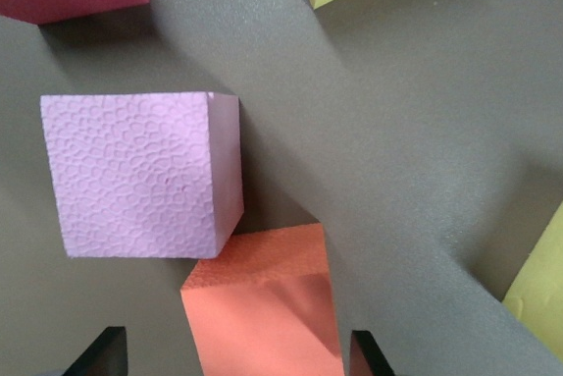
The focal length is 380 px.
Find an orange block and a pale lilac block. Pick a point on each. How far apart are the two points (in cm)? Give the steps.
Orange block: at (258, 304), depth ≈ 14.8 cm
Pale lilac block: at (145, 166), depth ≈ 13.2 cm
Offset across the image ≈ 6.5 cm
Depth offset = 14.8 − 13.2 = 1.6 cm
Straight-line distance = √(offset across the image² + depth offset²) = √(6.5² + 1.6²) = 6.7 cm
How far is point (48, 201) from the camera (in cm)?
21.1
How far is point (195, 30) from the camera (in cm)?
17.9
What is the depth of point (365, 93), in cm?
18.0
